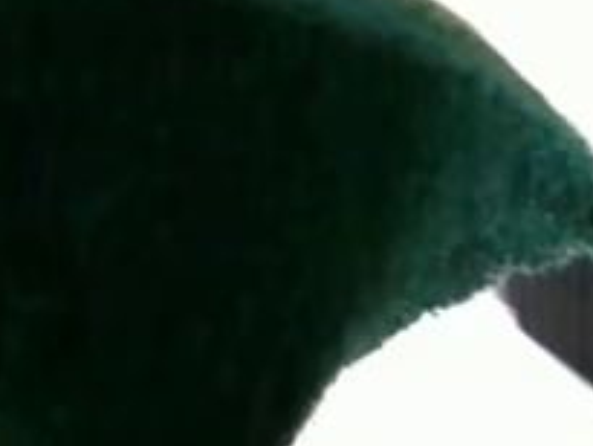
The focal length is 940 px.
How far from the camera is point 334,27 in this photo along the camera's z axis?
6.9cm

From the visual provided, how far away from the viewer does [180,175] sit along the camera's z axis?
0.066 metres

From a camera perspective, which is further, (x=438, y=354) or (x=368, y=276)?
(x=438, y=354)

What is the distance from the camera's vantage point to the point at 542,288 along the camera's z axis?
0.403 ft

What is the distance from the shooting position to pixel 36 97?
0.064m

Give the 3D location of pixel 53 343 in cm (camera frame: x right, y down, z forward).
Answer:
(-1.7, 0.9, 6.6)

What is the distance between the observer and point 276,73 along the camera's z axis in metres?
0.068

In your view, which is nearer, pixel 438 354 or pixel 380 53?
pixel 380 53

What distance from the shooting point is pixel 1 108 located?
2.53 inches

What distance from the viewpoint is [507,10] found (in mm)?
112

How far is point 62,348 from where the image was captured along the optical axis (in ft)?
0.216

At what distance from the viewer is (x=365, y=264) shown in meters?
0.073

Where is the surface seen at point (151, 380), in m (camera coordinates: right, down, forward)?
(-0.010, 0.011, 0.067)

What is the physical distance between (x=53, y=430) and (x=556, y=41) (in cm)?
7.8

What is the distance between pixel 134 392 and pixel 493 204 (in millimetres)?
32

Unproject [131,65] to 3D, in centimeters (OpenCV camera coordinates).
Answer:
(-1.2, -1.1, 6.5)

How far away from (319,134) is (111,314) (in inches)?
0.78

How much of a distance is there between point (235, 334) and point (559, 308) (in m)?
0.064

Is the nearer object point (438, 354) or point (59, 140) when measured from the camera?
point (59, 140)
